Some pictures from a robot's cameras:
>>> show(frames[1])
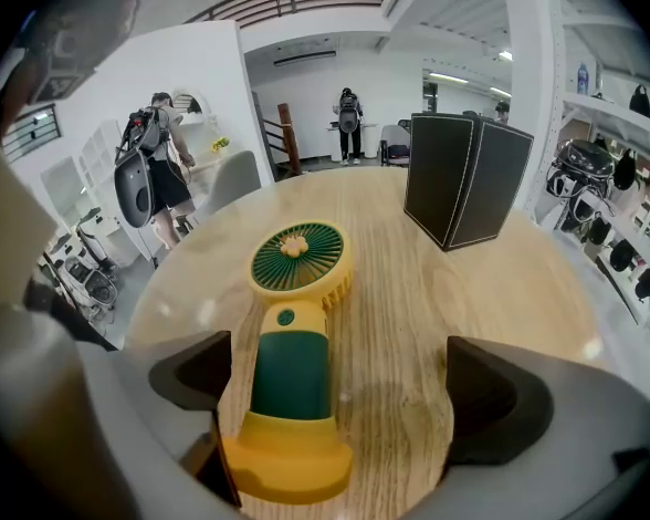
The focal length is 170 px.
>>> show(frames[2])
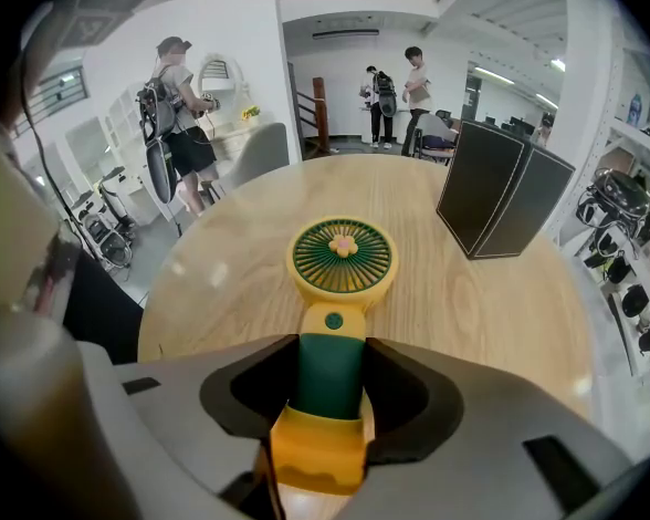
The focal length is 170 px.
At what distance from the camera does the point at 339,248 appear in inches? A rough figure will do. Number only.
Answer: 4
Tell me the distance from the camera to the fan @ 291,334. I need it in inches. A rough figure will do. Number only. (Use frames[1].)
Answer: 4
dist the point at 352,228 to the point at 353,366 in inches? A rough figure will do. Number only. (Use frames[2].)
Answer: 3
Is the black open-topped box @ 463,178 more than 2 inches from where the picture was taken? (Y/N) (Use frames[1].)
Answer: Y
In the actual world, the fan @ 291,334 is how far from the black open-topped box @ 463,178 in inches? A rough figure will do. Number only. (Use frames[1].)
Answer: 6
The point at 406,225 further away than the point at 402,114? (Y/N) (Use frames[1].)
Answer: N
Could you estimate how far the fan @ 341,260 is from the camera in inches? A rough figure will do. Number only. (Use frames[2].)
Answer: 4
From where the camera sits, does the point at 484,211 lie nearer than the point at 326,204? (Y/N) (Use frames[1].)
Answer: Y
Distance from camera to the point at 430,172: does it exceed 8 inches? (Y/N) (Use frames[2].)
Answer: Y
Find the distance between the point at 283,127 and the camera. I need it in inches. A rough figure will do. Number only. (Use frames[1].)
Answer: 96
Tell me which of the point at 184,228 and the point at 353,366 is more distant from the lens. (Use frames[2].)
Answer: point at 184,228
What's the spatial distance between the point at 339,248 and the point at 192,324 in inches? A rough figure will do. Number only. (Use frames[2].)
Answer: 6
